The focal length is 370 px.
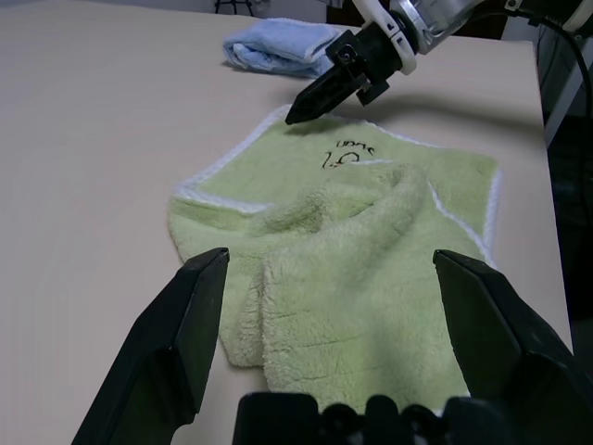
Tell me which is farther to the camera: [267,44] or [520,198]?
[267,44]

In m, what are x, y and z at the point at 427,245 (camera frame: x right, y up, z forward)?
(0.085, -0.013, 0.239)

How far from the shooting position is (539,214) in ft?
0.926

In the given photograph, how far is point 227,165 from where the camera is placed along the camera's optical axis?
1.096 ft

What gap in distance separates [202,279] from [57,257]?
20.7cm

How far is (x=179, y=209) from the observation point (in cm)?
27.5

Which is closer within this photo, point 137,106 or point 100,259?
point 100,259

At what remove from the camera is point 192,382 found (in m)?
0.080

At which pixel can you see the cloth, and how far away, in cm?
[362,279], 20.1 cm

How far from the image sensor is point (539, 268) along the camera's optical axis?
0.240 meters

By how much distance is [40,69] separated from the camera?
545mm

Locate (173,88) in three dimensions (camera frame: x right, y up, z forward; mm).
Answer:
(-162, 180, 481)

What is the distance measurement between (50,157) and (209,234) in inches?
8.26

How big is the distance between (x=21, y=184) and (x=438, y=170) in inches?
14.37

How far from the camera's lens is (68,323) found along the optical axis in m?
0.209

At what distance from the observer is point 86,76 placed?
51.9cm

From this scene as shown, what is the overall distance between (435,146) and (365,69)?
0.332 ft

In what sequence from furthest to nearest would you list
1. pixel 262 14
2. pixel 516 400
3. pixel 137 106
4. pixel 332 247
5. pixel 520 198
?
pixel 262 14, pixel 137 106, pixel 520 198, pixel 332 247, pixel 516 400
